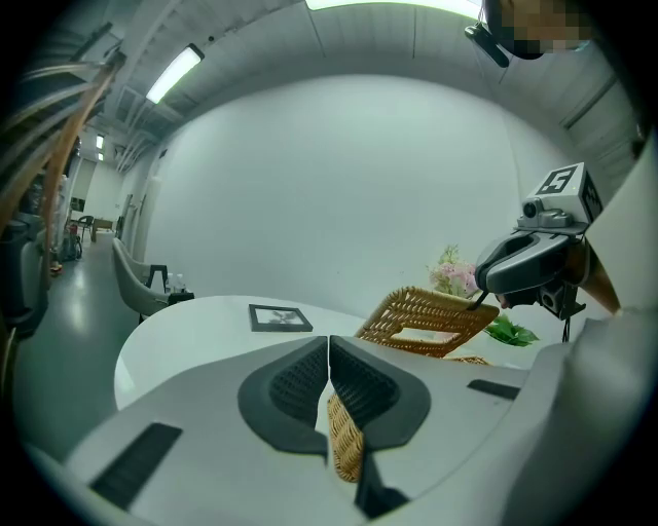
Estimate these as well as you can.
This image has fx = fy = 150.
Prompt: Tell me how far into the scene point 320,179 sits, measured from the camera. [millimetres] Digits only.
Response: 674

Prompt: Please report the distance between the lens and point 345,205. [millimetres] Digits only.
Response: 638

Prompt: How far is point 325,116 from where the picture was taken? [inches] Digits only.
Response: 27.2

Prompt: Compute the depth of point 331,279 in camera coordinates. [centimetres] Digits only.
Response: 63.8

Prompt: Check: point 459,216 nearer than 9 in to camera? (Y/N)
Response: N.

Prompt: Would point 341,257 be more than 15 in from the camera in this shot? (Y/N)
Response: Y.

